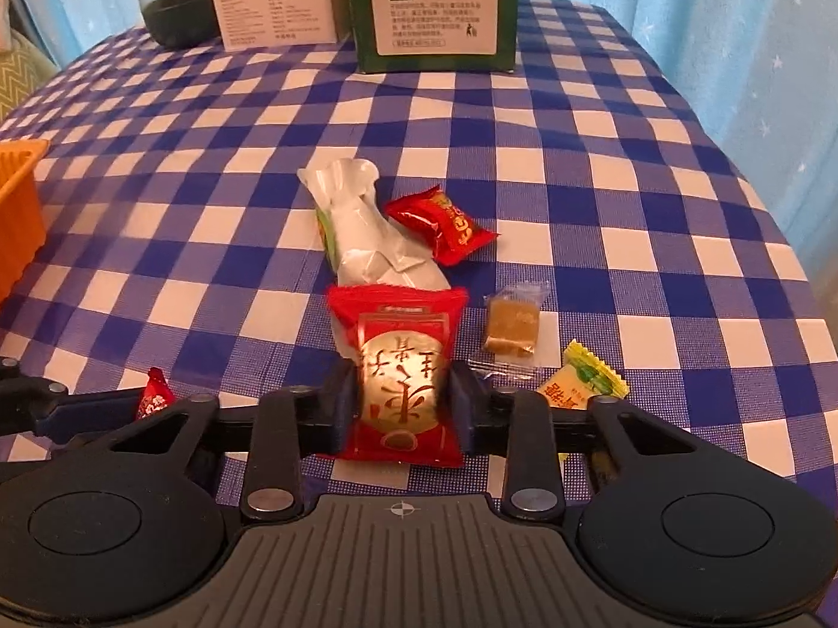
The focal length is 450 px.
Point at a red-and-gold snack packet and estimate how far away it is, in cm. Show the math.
Position in the image: (401, 330)
Opposite edges: (391, 460), (397, 287)
Size in the image = sqrt((397 - 391)^2 + (460 - 287)^2) = 173 px
Physical size ≈ 5.6 cm
Distance = focal length * physical size / size in the image = 450 * 5.6 / 173 = 14.6 cm
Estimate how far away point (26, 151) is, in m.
0.214
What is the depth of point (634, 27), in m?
0.517
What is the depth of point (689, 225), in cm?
21.2
